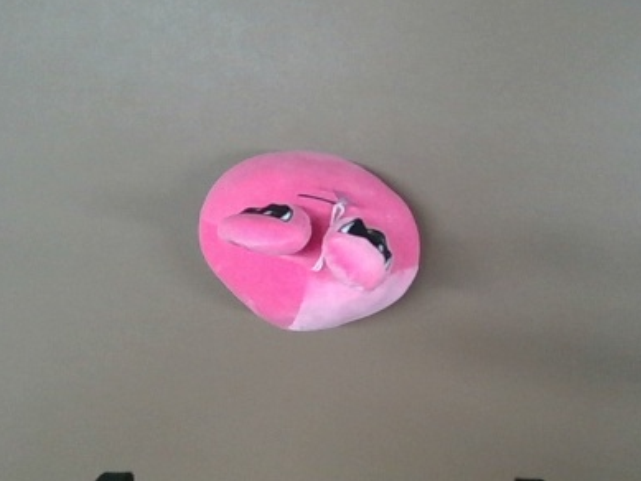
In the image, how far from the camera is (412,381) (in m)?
0.618

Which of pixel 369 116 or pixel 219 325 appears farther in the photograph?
pixel 219 325

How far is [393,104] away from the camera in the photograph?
1.895 feet

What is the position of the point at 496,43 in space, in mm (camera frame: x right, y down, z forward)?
(154, -171, 557)

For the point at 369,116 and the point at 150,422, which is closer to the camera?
the point at 369,116

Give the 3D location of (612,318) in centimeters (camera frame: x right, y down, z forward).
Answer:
(27.5, 7.4, 58.1)

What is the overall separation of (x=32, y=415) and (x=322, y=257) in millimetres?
410

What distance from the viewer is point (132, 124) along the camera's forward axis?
2.011ft

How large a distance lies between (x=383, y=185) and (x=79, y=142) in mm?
296

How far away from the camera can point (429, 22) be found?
0.562 m

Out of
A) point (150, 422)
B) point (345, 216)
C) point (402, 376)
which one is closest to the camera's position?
point (345, 216)

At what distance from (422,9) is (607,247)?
271 mm

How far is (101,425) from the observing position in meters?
0.672

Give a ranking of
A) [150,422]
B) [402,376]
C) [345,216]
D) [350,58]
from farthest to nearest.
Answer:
[150,422]
[402,376]
[350,58]
[345,216]

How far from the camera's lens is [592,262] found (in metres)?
0.576

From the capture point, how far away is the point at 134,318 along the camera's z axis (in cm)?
64.6

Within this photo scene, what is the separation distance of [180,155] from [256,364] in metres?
0.215

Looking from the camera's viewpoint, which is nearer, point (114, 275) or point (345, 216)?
point (345, 216)

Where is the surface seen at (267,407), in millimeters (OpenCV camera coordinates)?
(-53, 170, 643)

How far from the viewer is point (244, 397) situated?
2.116 feet

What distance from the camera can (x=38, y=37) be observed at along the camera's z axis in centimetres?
61.1

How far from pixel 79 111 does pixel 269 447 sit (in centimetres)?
37.5

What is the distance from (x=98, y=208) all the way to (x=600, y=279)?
1.580 ft
